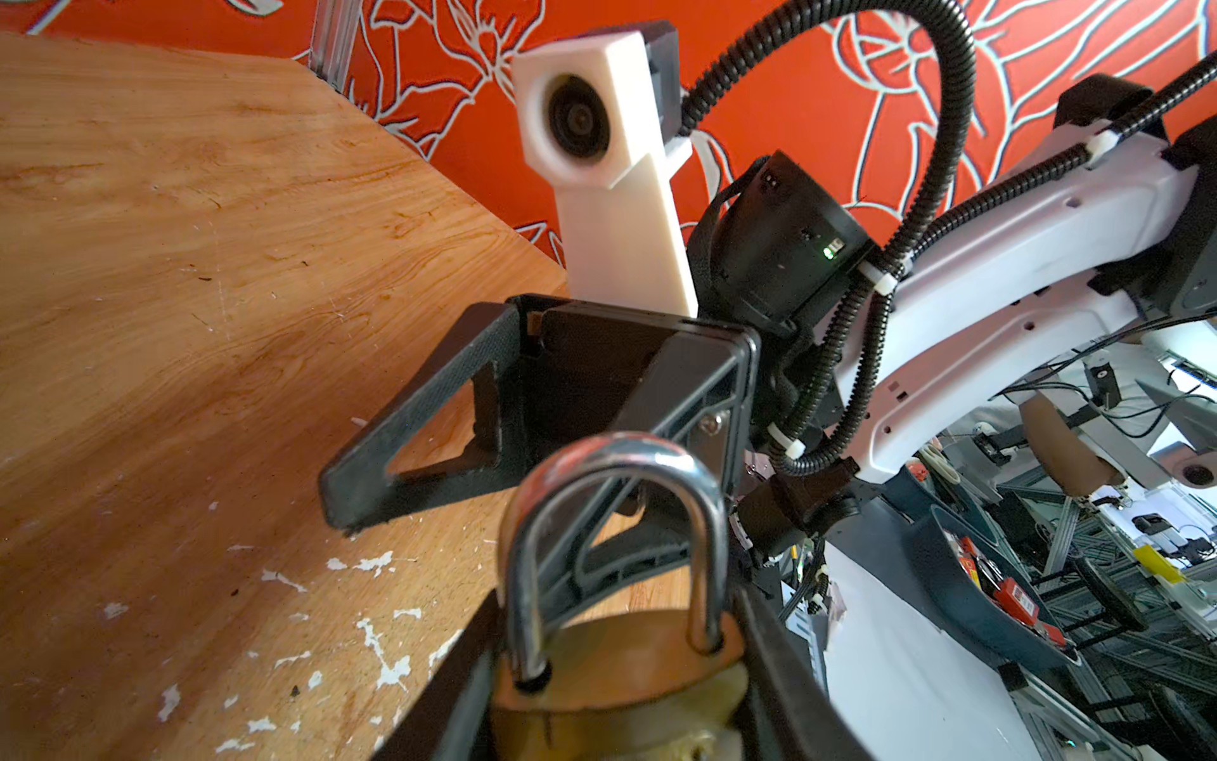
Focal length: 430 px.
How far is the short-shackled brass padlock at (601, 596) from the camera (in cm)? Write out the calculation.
True size ≈ 3.8 cm
Opposite edges: (499, 596), (725, 596)
Size in the image = 725 - 499 = 226 px
Depth = focal length · true size / size in the image = 430 · 3.8 / 226 = 7.2 cm
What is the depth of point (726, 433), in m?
0.124
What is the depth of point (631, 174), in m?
0.126
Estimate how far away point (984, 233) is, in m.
0.229
